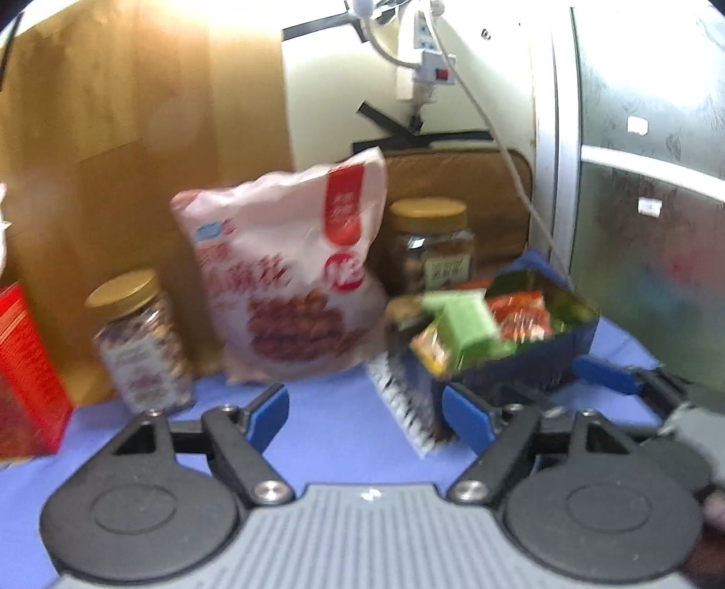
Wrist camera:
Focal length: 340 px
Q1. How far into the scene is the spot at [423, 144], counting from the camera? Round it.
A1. Around 0.41 metres

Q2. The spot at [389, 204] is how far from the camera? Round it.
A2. Around 0.41 metres

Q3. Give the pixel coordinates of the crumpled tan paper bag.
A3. Crumpled tan paper bag not found

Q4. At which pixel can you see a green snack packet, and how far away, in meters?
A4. [469, 324], 0.30 metres

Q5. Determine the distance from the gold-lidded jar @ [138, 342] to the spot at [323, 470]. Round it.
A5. Around 0.23 metres

